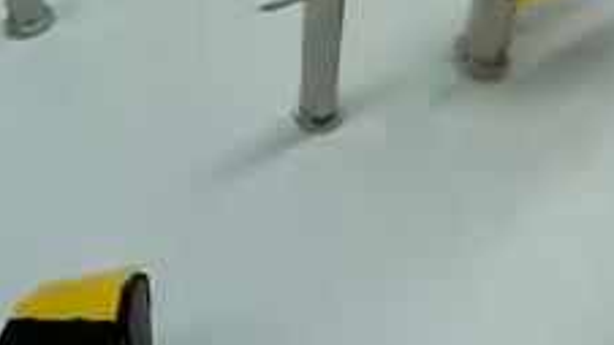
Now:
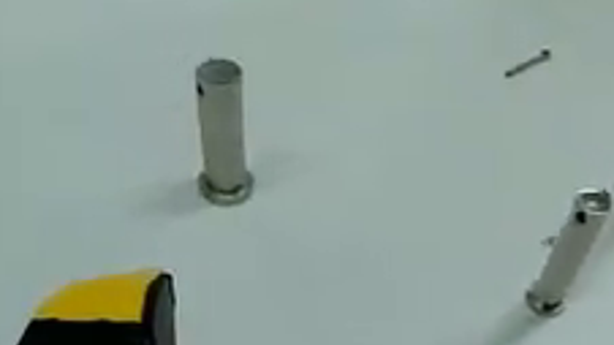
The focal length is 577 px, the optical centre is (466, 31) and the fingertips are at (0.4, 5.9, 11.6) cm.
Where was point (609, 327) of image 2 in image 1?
[403, 151]
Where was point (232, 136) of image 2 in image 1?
out of view
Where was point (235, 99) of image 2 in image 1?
out of view
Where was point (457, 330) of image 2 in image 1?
[223, 136]
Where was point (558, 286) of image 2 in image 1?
[323, 94]
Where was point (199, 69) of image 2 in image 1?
out of view
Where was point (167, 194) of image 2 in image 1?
out of view
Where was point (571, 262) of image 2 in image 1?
[326, 58]
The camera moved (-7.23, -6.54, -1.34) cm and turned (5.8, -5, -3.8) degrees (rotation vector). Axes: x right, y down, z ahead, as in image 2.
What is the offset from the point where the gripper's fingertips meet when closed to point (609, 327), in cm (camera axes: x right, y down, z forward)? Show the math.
Match in image 1: (403, 151)
Lens distortion: too large to triangulate
Depth ≈ 21.9 cm
Right of the camera ≈ 6.1 cm
Down from the camera ≈ 12.7 cm
From the fingertips = (right, down, depth) − fingertips = (6.1, 12.7, 21.9) − (0.4, 5.9, 11.6) = (5.7, 6.8, 10.3) cm
Between the fingers? no
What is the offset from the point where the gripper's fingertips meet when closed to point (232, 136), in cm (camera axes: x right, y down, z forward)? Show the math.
Match in image 1: out of view, so can't triangulate
Depth ≈ 22.4 cm
Right of the camera ≈ -9.8 cm
Down from the camera ≈ 4.4 cm
From the fingertips = (right, down, depth) − fingertips = (-9.8, 4.4, 22.4) − (0.4, 5.9, 11.6) = (-10.2, -1.5, 10.8) cm
Between the fingers? no
